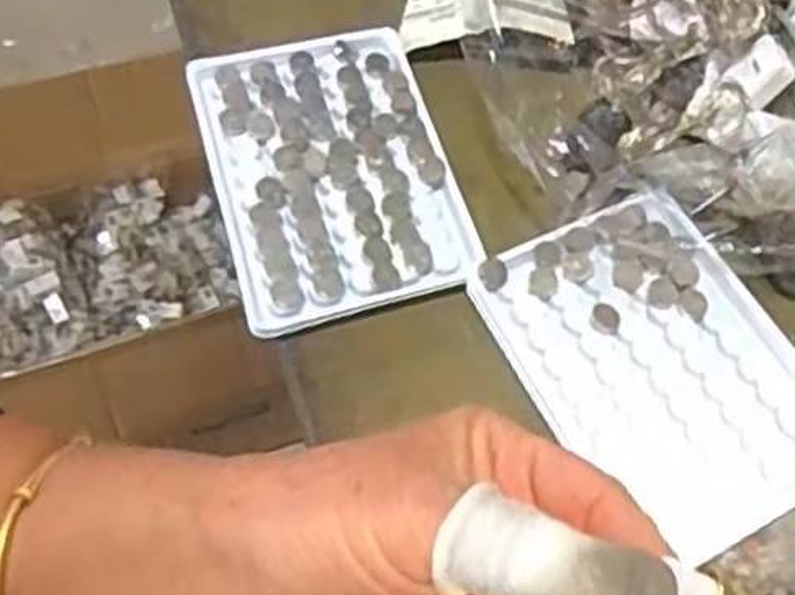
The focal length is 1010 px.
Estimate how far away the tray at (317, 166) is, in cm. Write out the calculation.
Opposite edges: (301, 41), (370, 313)
Real size ≈ 11.6 cm
Size in the image = √((370 - 301)² + (313 - 41)²) = 281 px
Distance = focal length × real size / size in the image = 1010 × 11.6 / 281 = 41.7 cm
